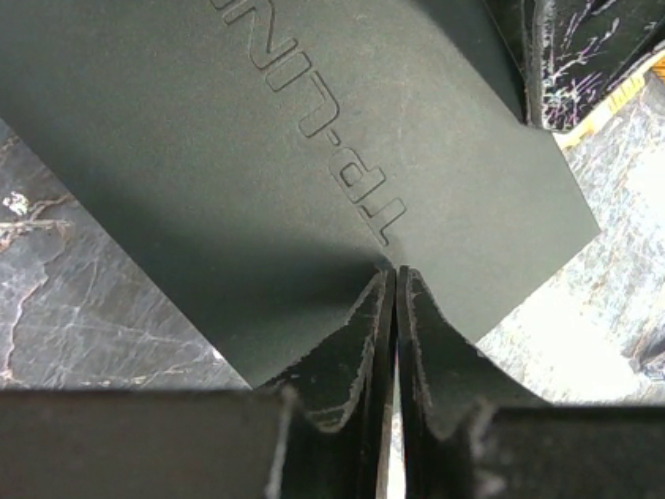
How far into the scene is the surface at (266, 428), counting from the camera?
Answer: 3.4 centimetres.
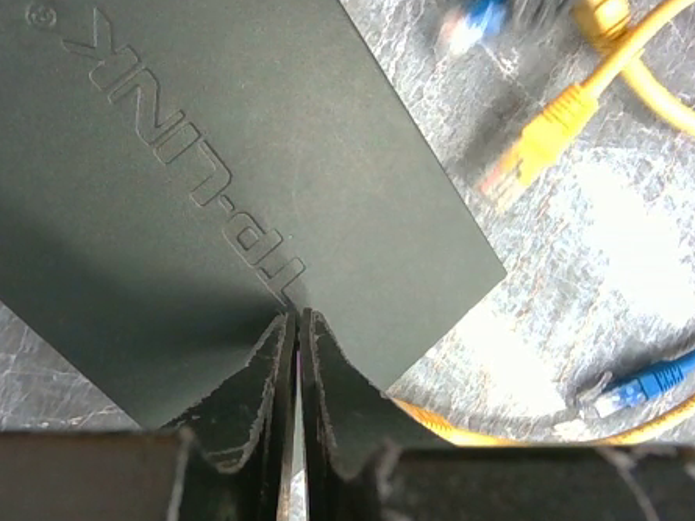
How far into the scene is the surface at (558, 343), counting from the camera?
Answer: 23.1 centimetres.
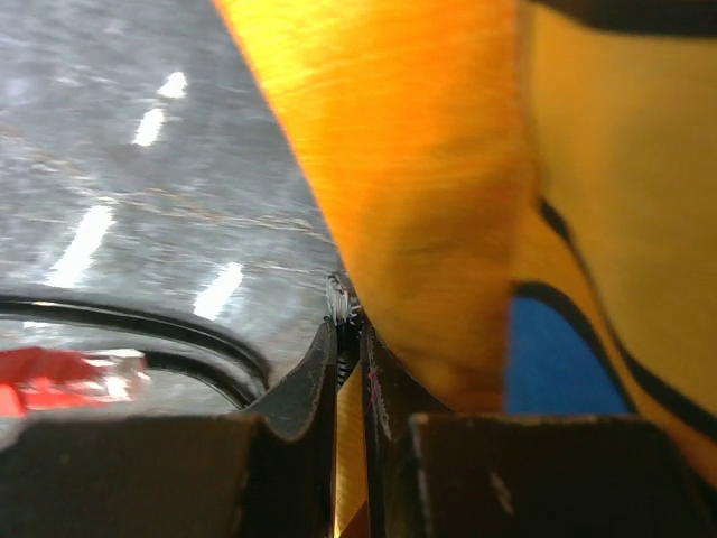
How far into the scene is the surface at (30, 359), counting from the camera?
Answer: 15.0 centimetres.
